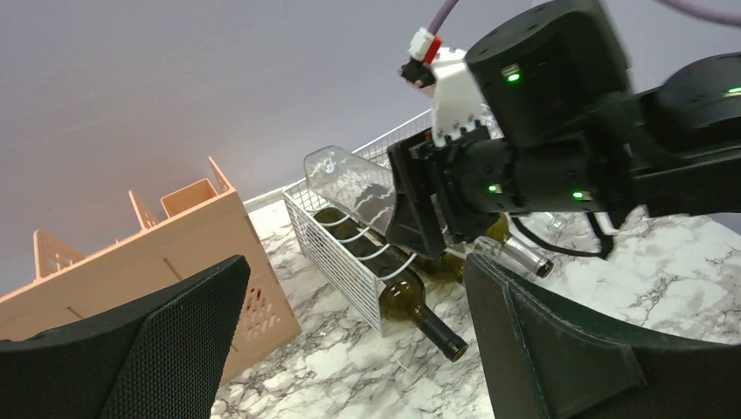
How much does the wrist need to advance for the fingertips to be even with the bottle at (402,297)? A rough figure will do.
0.15 m

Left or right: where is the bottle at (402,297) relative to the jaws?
Right

